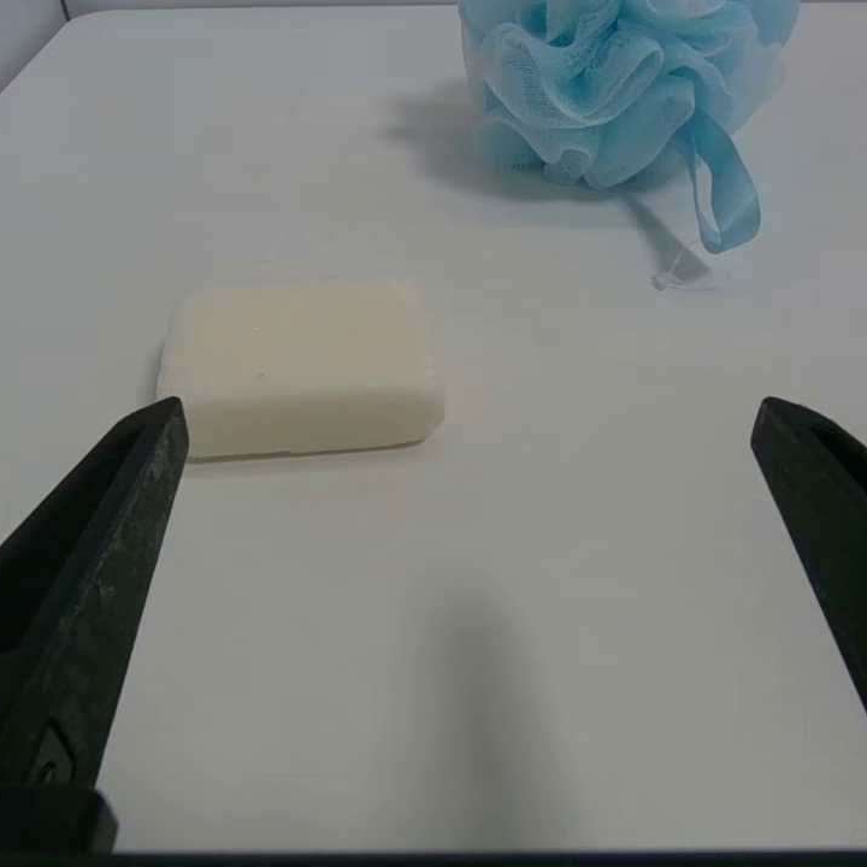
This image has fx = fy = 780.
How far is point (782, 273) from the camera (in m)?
0.308
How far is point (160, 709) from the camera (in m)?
0.183
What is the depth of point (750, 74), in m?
0.317
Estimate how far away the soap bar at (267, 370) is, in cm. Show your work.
Actual size ≈ 8.3 cm
Edges: (156, 380), (434, 357)
Apparent size = √((434 - 156)² + (380 - 357)²) = 279 px
Depth = focal length · actual size / apparent size = 780 · 8.3 / 279 = 23.2 cm
